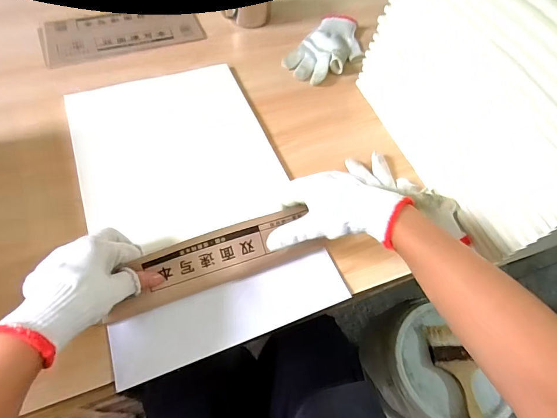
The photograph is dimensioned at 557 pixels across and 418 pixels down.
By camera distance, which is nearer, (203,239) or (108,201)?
(203,239)

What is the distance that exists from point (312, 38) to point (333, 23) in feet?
0.19

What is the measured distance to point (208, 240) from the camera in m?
0.40

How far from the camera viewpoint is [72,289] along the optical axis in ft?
1.01

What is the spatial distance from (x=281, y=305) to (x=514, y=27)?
38.2 centimetres

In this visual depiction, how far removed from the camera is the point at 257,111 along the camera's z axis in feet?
1.87

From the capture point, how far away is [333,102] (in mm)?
601

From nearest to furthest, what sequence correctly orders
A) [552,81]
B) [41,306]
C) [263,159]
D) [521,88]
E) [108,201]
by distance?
1. [41,306]
2. [552,81]
3. [521,88]
4. [108,201]
5. [263,159]

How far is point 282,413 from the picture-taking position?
49.2 centimetres

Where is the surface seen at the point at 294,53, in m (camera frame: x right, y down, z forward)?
(0.029, -0.285, 0.654)

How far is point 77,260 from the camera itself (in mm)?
324

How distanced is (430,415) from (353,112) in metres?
0.57

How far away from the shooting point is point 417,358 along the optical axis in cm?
72.3

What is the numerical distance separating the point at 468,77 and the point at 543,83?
10.3 cm

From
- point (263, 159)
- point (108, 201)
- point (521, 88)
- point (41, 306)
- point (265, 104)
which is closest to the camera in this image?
point (41, 306)

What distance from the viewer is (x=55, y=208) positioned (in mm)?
460

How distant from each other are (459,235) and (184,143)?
0.40 m

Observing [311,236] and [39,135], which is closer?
[311,236]

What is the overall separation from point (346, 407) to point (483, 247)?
0.27m

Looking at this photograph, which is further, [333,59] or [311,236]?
[333,59]

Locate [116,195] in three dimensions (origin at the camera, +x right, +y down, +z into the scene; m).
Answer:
(-0.209, -0.017, 0.463)

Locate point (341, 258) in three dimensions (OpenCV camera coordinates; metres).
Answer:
(0.080, 0.062, 0.451)

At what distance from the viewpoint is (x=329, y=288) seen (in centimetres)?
42.1
